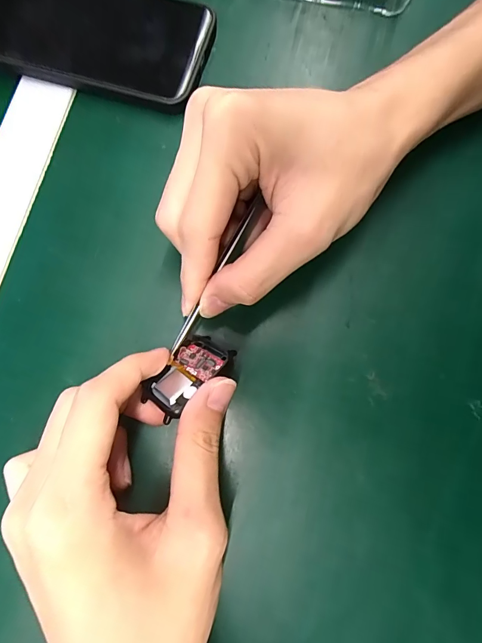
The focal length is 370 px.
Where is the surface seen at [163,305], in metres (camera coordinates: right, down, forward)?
(-0.046, -0.009, 0.216)

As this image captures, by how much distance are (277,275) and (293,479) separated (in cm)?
10.7

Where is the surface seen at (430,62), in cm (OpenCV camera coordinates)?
(9.0, -12.3, 18.2)

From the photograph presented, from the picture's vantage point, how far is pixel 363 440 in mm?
201

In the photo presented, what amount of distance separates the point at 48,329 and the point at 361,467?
18.8cm

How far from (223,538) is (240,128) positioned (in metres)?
0.162

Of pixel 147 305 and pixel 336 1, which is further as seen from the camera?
pixel 336 1

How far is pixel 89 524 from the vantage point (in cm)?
12.7

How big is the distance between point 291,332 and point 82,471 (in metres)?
0.128

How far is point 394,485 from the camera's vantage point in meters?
0.196

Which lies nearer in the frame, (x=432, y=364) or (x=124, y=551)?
(x=124, y=551)

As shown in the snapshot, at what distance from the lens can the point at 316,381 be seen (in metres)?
0.210

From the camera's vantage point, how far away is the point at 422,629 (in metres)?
0.187

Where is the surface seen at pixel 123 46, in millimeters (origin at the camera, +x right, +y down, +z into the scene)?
(-76, -176, 234)

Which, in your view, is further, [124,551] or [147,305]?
[147,305]

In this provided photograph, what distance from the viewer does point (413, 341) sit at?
211 mm

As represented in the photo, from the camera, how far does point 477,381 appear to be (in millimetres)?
208

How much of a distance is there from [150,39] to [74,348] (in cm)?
20.4

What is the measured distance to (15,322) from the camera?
208 millimetres

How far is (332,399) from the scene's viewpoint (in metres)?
0.207

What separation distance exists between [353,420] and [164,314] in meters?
0.120

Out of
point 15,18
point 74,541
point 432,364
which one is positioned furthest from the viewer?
point 15,18

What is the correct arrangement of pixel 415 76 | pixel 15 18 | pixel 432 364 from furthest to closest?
pixel 15 18, pixel 432 364, pixel 415 76
